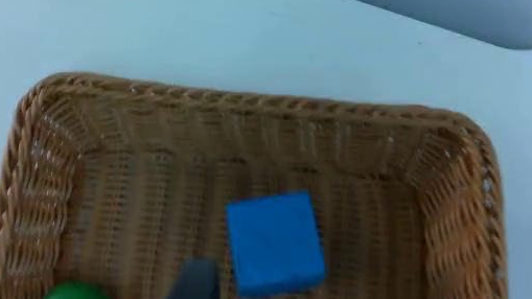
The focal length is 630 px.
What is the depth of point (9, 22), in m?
0.508
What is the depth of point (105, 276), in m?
0.418
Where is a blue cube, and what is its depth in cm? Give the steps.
Position in the image: (276, 250)
Edges: (231, 252), (318, 238)
Span in the image = √((318 − 231)² + (252 − 238)²) = 88 px
True span ≈ 5.1 cm
Distance from the camera = focal length × true span / span in the image = 630 × 5.1 / 88 = 36.5 cm
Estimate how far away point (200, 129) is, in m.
0.430
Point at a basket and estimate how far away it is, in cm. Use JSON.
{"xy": [122, 171], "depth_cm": 44.8}
